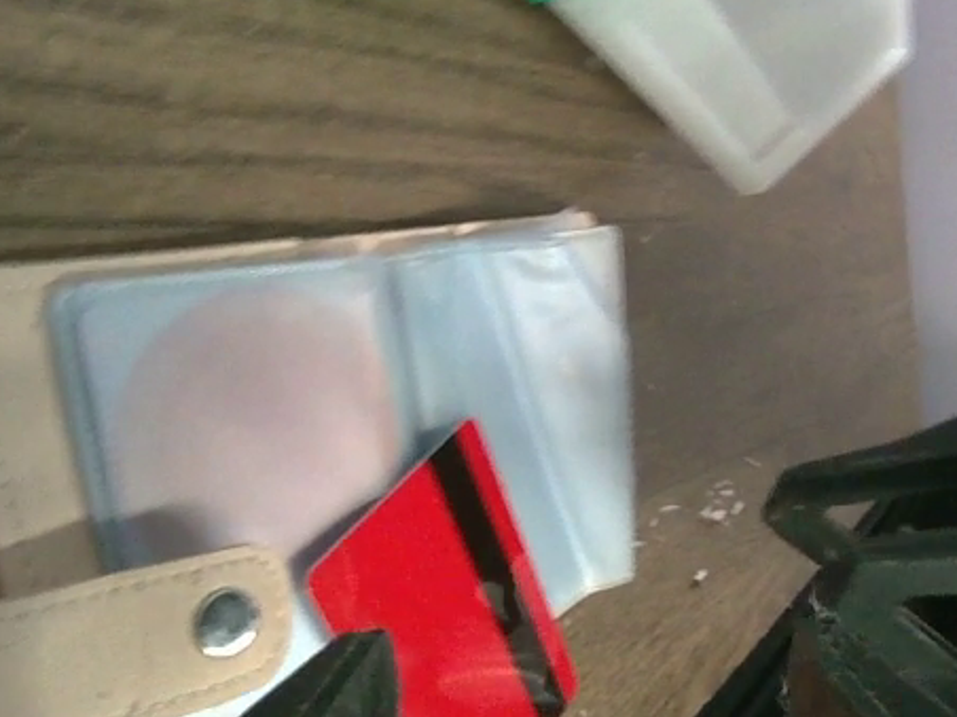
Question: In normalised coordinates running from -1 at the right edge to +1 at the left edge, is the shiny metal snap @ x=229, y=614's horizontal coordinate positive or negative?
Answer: positive

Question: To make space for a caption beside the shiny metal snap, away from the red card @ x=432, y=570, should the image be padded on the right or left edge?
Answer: left

